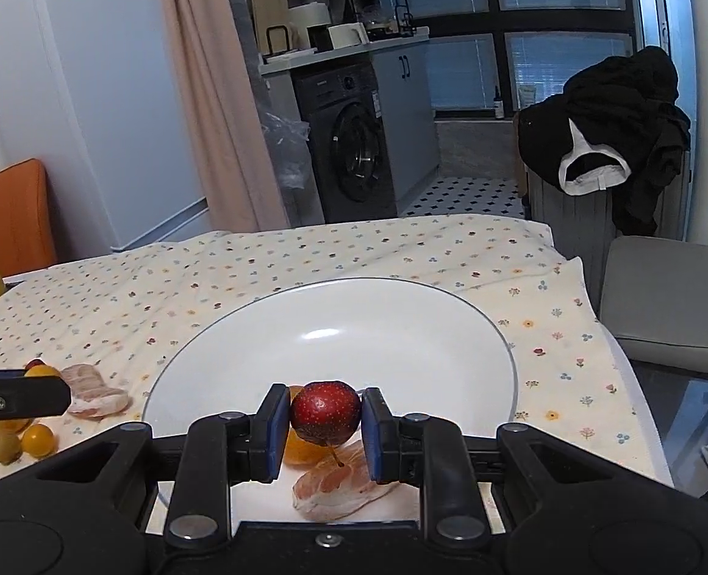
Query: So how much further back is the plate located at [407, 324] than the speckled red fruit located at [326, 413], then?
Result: Approximately 166 mm
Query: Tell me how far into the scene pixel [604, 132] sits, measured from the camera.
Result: Approximately 877 mm
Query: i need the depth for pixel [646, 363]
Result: Approximately 703 mm
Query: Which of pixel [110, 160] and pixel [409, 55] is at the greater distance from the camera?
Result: Pixel [409, 55]
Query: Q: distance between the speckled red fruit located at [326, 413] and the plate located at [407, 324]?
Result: Approximately 172 mm
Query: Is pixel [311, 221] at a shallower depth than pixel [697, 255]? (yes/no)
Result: No
